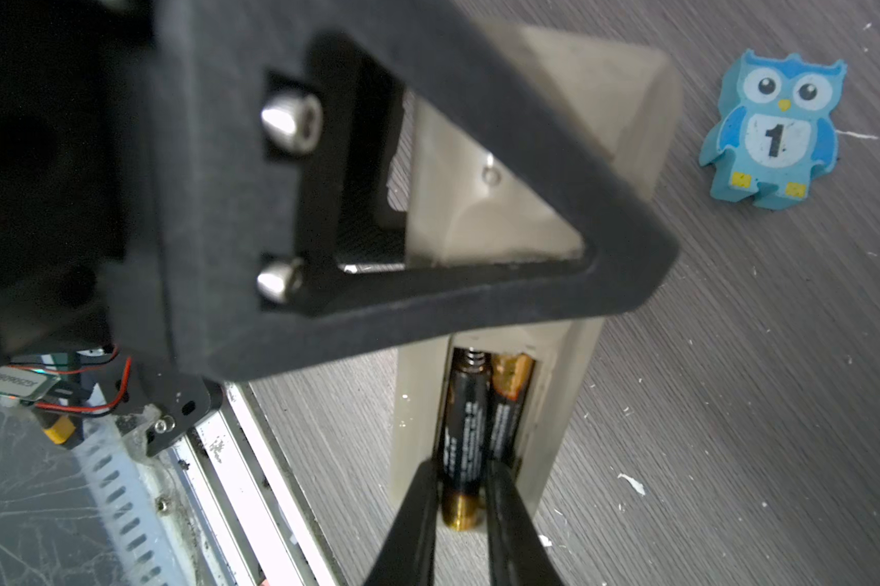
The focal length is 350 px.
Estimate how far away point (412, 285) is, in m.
0.06
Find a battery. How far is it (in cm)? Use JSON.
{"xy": [463, 438], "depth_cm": 8.7}
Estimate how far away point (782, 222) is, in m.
0.19
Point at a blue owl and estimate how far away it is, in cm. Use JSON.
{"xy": [769, 146], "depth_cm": 17.5}
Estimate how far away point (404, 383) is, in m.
0.09
